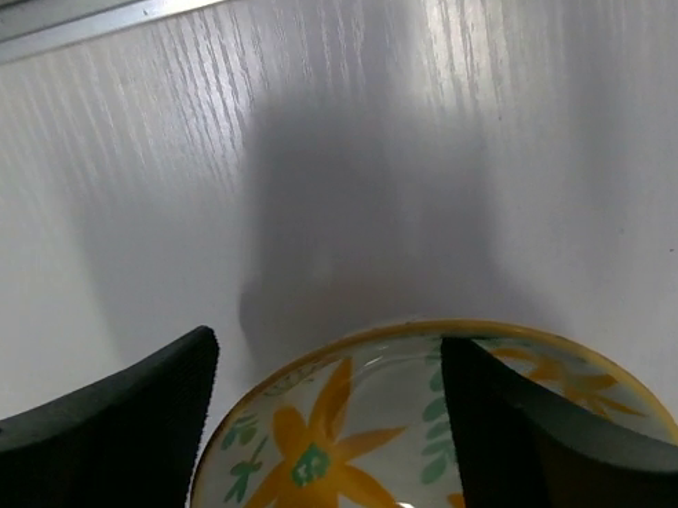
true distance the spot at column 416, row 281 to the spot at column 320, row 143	5.0 centimetres.
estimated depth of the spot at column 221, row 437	12.4 centimetres.
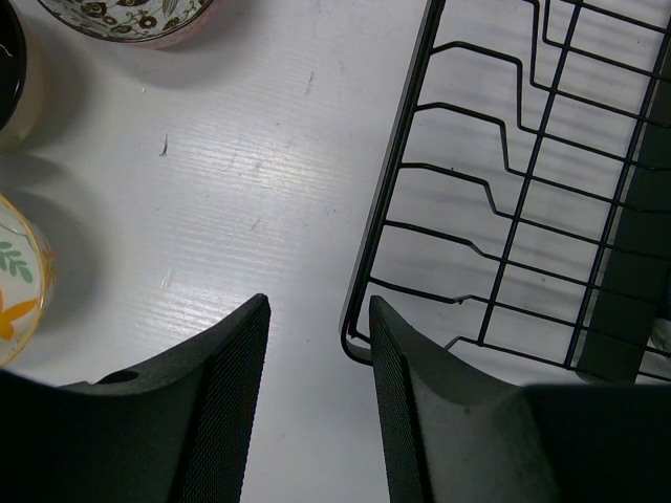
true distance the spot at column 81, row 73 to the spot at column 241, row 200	13.5 centimetres.
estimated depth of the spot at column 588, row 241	28.8 centimetres.
